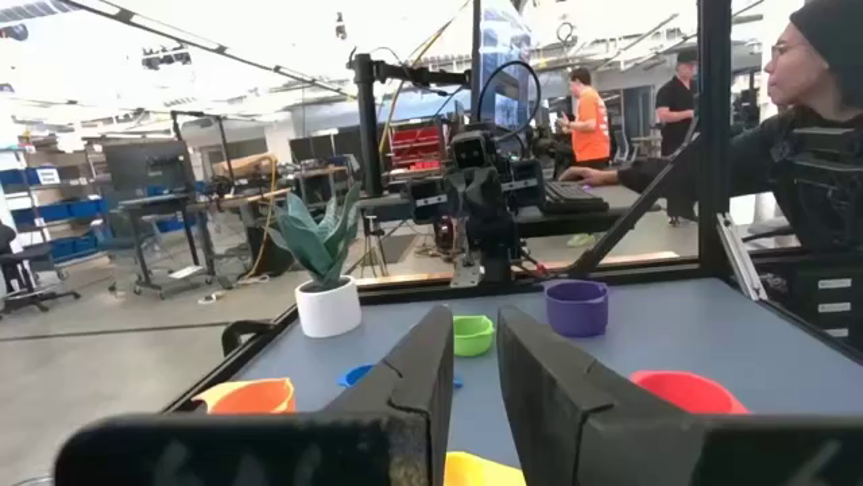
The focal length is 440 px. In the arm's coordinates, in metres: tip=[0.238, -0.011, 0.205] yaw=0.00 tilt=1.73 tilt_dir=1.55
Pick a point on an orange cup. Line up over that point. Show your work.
Orange cup: pixel (262, 396)
Where the gripper would land: below the image
Offset right in the image ≈ -0.212 m
Offset up in the image ≈ 0.314 m
Image right, in the arm's axes = (cos(yaw), sin(yaw)) = (cos(0.00), sin(0.00)) = (1.000, 0.000)
Image up, in the arm's axes = (-sin(yaw), cos(yaw)) = (0.000, 1.000)
Move = offset right * image right + offset up * image up = -0.212 * (1.000, 0.000) + 0.314 * (0.000, 1.000) = (-0.212, 0.314) m
New position = tip + move = (0.238, -0.011) + (-0.212, 0.314) = (0.026, 0.303) m
Length of the move = sqrt((-0.212)^2 + 0.314^2) = 0.379 m
Lined up before moving (within 0.02 m)? 0.379 >= 0.02, so no
